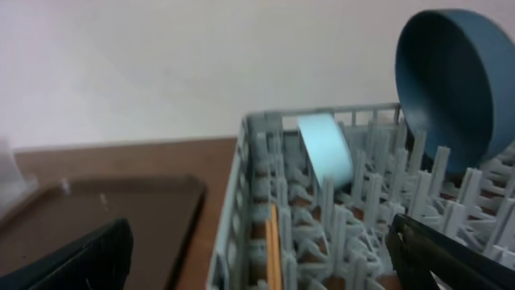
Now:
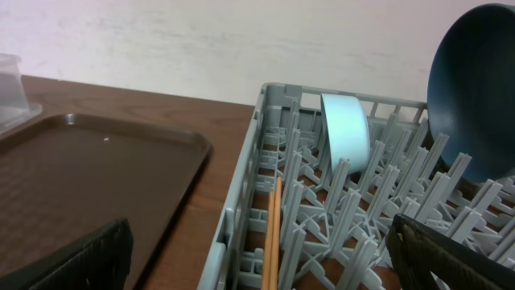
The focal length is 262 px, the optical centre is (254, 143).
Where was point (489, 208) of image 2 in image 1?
[483, 192]
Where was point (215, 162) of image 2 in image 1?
[210, 200]
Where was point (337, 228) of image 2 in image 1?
[333, 245]
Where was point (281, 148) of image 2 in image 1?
[272, 174]
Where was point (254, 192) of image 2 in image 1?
[252, 224]
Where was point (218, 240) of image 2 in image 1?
[214, 283]
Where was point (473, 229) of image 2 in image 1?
[469, 218]
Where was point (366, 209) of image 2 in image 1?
[362, 218]
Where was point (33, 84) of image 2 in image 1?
[26, 158]
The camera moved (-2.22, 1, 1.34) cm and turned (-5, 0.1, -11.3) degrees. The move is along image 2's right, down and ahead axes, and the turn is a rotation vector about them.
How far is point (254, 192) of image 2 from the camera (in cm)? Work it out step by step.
In image 1: (252, 224)
Lens distortion: small
Corrected for the turn = (252, 224) rotated by (5, -0.1, 11.3) degrees = (238, 198)
Parallax in x = 238 - 254 = -16 px
Pixels from centre = 238 - 254 = -16 px
Depth = (focal length × move right - pixels from centre × move ahead) / parallax = (262 × (-2.22) - (-16) × 1.34) / (-16) = (-581.64 - (-21.44)) / (-16) = -560.2 / (-16) = 35.0 cm
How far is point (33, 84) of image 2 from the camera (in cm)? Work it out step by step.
In image 1: (26, 158)
Lens distortion: small
Corrected for the turn = (26, 158) rotated by (5, -0.1, 11.3) degrees = (28, 90)
Parallax in y = 90 - 84 = 6 px, too small to triangulate
Estimated depth ≈ 60.5 cm
